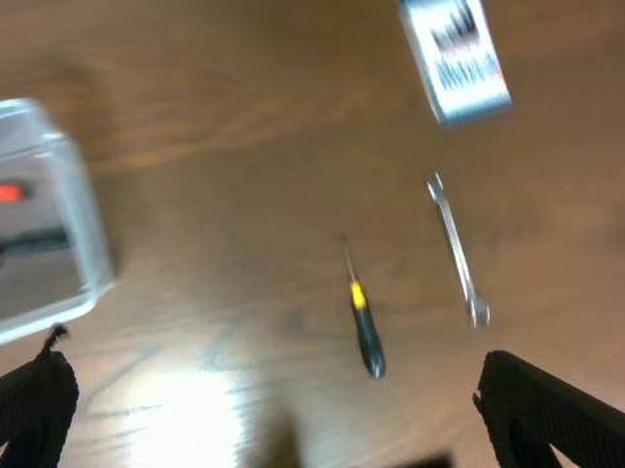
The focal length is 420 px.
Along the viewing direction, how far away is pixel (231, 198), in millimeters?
Estimated at 439 mm.
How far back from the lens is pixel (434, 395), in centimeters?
That's 47.2 cm.
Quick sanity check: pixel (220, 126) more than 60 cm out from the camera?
No
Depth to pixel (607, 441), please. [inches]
Approximately 2.6 in.
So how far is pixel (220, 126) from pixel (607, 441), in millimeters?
About 422 mm, straight-line.
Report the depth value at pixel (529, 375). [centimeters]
Maybe 8.3 cm.
